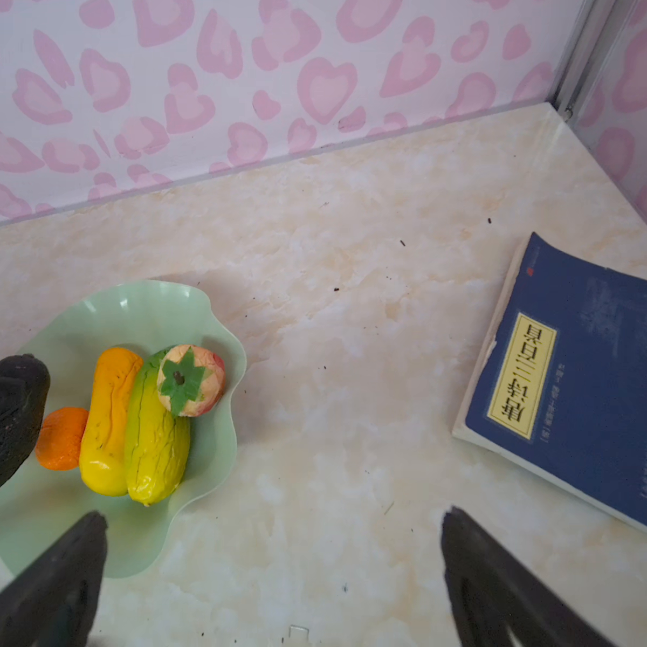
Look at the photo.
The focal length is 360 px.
Which direction, left or right, would you tug the small orange @ <63, 427> to get it farther from the middle of the image?
(1) right
(2) left
Answer:
2
Would a block dropped immediately to the image-left of the blue book @ <573, 405> crowd the space between the blue book @ <573, 405> and the small orange @ <63, 427>?
(1) no
(2) yes
Answer:
2
If the fruit bowl @ <145, 315> gets towed away from the middle of the image, which side goes first, right or left?
(1) left
(2) right
Answer:
1
